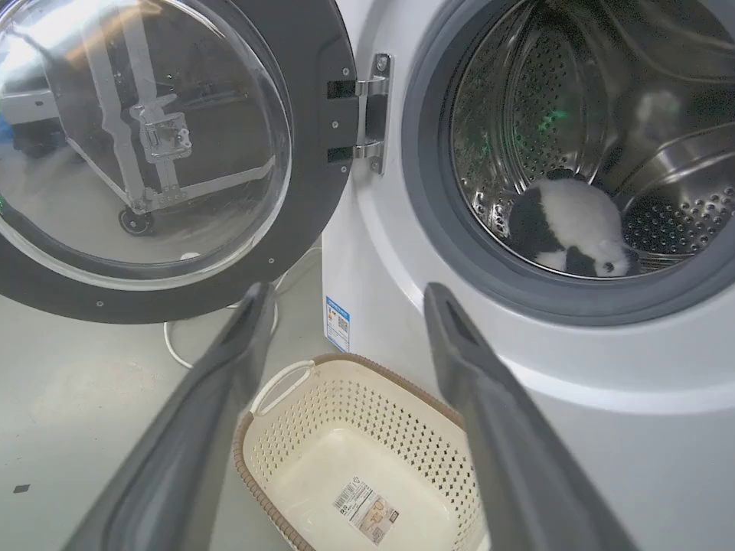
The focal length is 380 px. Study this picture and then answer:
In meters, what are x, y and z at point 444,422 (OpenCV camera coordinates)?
(0.102, 0.197, 0.510)

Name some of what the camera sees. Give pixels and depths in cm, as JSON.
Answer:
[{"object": "door", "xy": [310, 115], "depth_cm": 40.9}]

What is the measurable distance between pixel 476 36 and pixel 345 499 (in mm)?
607

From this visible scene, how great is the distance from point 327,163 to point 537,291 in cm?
27.9

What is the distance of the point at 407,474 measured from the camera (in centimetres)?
57.3

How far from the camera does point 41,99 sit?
278 mm

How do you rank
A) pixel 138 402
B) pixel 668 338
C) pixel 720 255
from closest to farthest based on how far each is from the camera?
1. pixel 720 255
2. pixel 668 338
3. pixel 138 402

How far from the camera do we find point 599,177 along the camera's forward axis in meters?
0.654

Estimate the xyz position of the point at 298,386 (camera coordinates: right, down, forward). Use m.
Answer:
(-0.102, 0.162, 0.541)

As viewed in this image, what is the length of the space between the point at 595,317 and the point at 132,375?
2.543 ft

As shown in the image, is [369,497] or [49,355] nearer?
[369,497]

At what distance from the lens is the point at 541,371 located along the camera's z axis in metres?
0.428

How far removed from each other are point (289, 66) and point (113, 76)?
163 mm

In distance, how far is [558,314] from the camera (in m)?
0.396

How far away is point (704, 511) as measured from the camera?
0.334m

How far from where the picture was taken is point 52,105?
11.09 inches

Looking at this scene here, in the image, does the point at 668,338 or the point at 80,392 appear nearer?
the point at 668,338

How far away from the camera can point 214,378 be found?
75 mm
